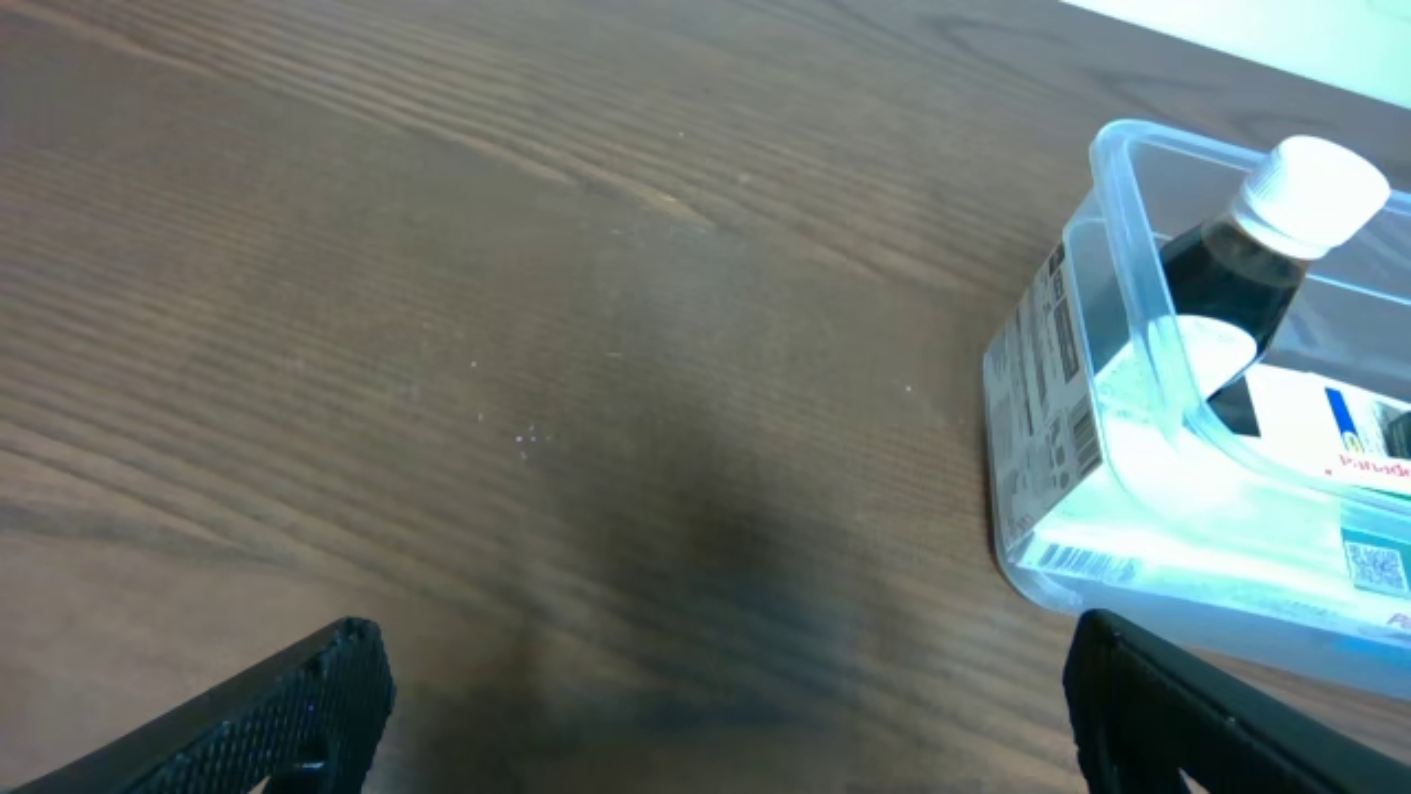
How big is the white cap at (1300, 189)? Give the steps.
Actual size ≈ 3.1 cm
Edge pixels: (1267, 156), (1348, 237)
Size in pixels = √((1348 − 1267)² + (237 − 156)²) = 115 px
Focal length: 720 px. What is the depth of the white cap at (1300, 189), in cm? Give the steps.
Distance from the camera = focal length × actual size ÷ size in pixels = 720 × 3.1 ÷ 115 = 19.4 cm
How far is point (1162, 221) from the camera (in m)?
0.234
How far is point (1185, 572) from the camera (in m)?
0.205
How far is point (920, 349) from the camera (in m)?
0.287
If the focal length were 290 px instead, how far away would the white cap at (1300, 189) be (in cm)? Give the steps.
Distance from the camera = focal length × actual size ÷ size in pixels = 290 × 3.1 ÷ 115 = 7.8 cm
